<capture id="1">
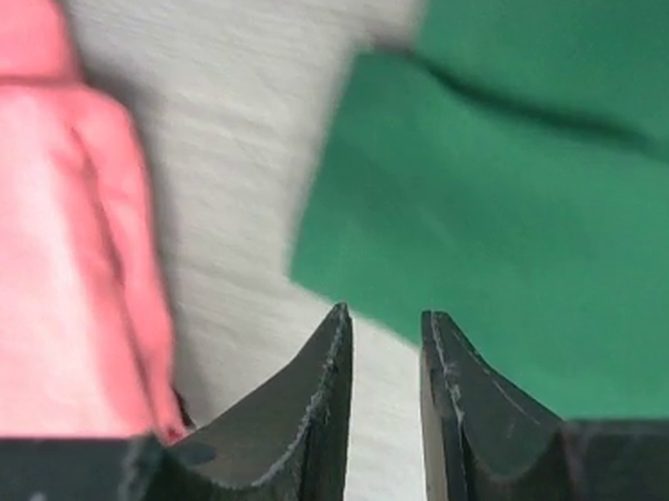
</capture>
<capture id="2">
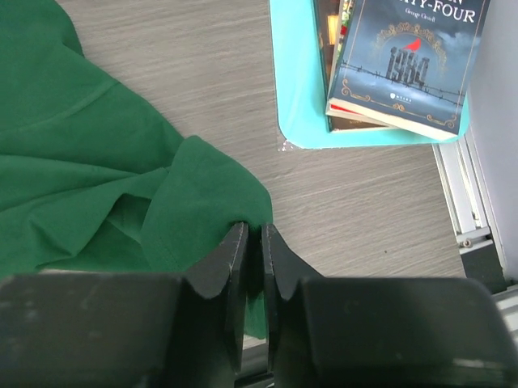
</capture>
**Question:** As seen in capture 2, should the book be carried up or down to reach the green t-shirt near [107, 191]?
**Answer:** down

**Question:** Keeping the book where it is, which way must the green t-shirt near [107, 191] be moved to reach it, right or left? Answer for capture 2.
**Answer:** right

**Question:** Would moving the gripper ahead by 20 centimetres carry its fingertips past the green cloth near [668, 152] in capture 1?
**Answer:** yes

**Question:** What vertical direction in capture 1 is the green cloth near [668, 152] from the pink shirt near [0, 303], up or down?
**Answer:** up

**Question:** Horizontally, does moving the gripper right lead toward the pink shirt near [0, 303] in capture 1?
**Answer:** no

